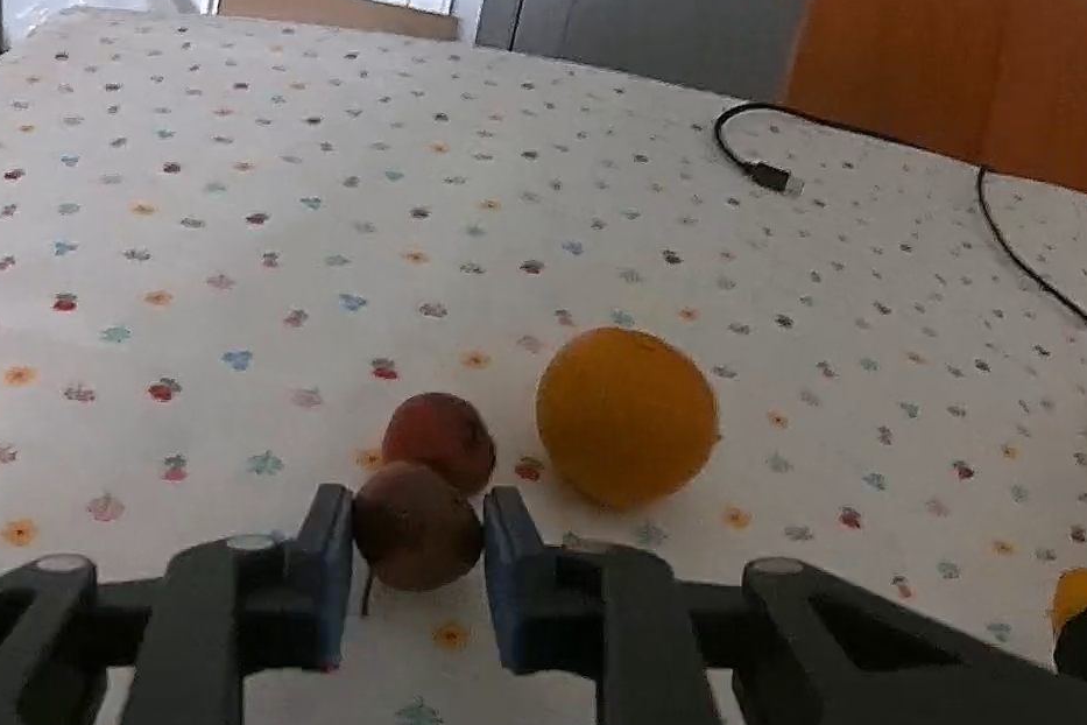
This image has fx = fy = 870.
<question>Suppose the orange seen at (x=622, y=409) leans over sideways onto the dark brown-red fruit seen at (x=435, y=430). Which side of the orange seen at (x=622, y=409) should be propped, left or right, camera's view? Answer in JSON.</question>
<answer>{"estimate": "left"}</answer>
<question>Which way does the orange seen at (x=622, y=409) slide in the picture if it's pulled toward the dark brown-red fruit seen at (x=435, y=430), left or right? Answer in JSON.</question>
<answer>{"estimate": "left"}</answer>
